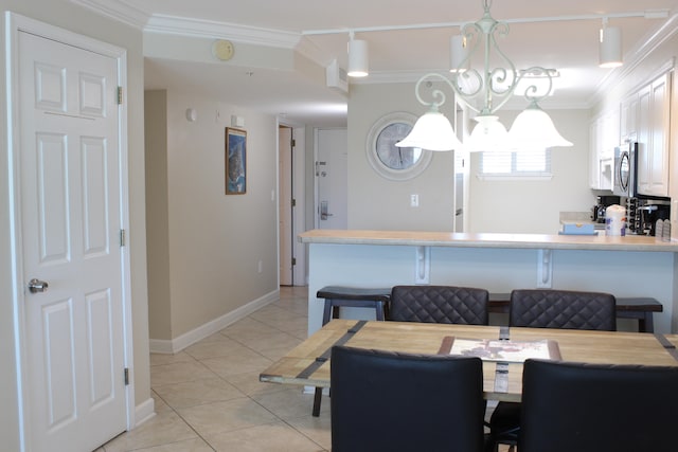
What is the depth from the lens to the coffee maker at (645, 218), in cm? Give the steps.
Opposite edges: (625, 216), (669, 216)
Actual size across the view ~ 33.3 cm
Size in the image = 669 - 625 = 44 px
Focal length ~ 660 px
Distance = focal length * actual size / size in the image = 660 * 33.3 / 44 = 499.5 cm
